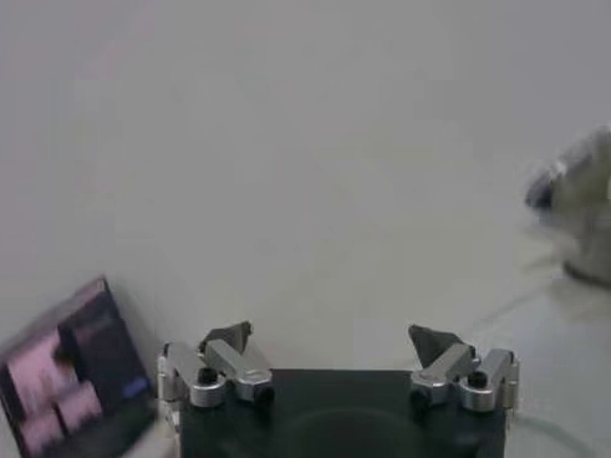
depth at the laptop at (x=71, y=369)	82.7 cm
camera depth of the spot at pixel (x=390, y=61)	69.1 cm
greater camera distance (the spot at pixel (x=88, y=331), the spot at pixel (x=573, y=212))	the spot at pixel (x=88, y=331)
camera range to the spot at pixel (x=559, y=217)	32.7 cm
